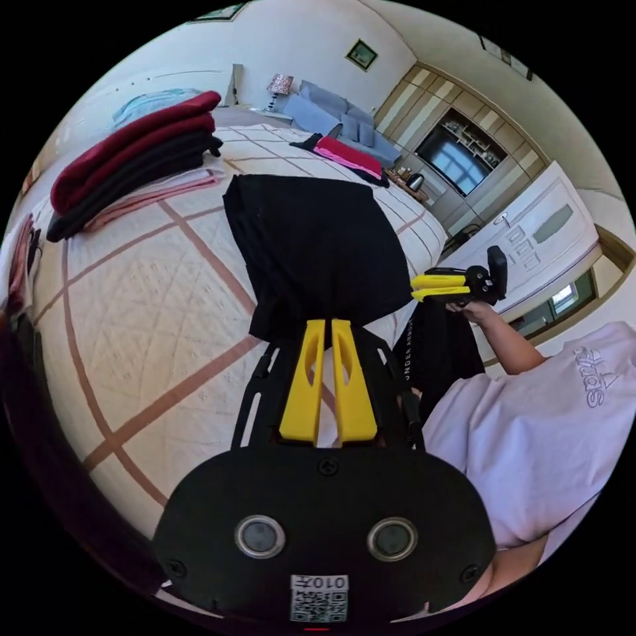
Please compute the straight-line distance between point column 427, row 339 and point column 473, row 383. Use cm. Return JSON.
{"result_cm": 18}
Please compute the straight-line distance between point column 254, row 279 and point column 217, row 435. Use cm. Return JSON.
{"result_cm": 16}
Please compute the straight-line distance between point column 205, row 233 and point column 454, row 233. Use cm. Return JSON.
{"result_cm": 410}
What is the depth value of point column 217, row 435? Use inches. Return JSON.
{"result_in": 5}
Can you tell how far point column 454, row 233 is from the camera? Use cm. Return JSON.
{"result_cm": 276}
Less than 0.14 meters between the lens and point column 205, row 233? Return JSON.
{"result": false}
